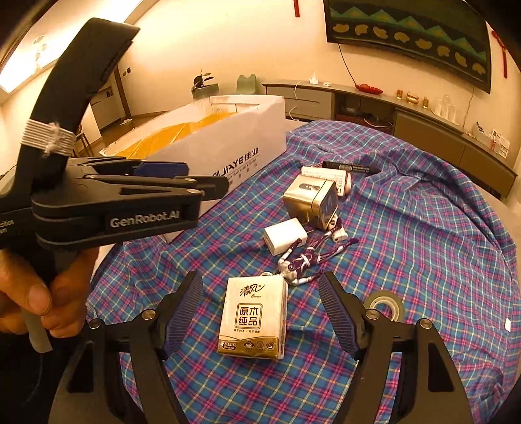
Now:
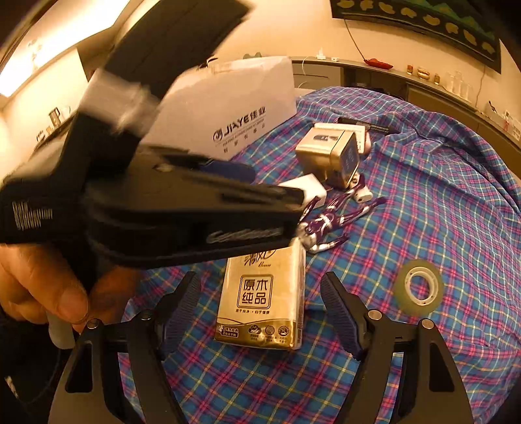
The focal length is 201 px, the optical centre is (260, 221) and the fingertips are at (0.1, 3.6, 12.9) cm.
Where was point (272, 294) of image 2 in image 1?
[261, 318]
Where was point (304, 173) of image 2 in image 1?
[290, 216]
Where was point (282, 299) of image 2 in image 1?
[269, 322]
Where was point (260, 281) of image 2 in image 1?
[253, 308]
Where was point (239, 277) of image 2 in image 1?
[236, 305]
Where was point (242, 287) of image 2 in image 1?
[238, 312]
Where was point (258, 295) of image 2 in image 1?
[251, 319]
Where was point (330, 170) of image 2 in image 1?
[311, 215]
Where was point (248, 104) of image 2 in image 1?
[243, 146]
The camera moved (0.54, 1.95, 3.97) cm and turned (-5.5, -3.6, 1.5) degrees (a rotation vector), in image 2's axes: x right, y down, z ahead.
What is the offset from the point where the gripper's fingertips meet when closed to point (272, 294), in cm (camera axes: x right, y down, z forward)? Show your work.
Match in image 1: (261, 318)
Lens distortion: small
With the camera's turn undone = (261, 318) rotated by (5.5, 3.6, -1.5) degrees = (276, 295)
Shift in x = 276 − 272 = 4 px, too small to triangulate
Estimated depth ≈ 11.5 cm
Right of the camera ≈ 0.7 cm
Down from the camera ≈ 4.4 cm
From the fingertips = (right, down, depth) − fingertips = (0.7, 4.4, 11.5) − (0.1, 3.6, 12.9) = (0.6, 0.8, -1.4) cm
Would the fingertips close on that exact spot? yes
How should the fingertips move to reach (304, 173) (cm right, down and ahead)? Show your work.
Match in image 1: (290, 216)
Lens distortion: too large to triangulate
Estimated depth ≈ 21.4 cm
Right of the camera ≈ 4.9 cm
Down from the camera ≈ -5.3 cm
From the fingertips = (right, down, depth) − fingertips = (4.9, -5.3, 21.4) − (0.1, 3.6, 12.9) = (4.8, -8.9, 8.5) cm
Would the fingertips close on that exact spot? no
